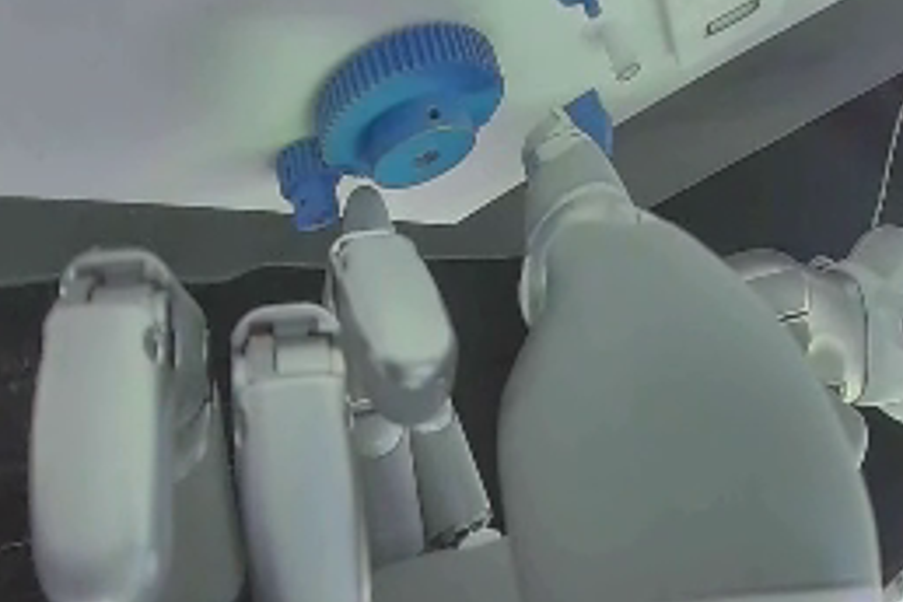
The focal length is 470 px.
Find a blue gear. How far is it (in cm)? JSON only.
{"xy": [400, 110], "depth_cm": 13.0}
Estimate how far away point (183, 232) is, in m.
0.17
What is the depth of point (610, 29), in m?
0.16
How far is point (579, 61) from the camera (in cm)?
18.2
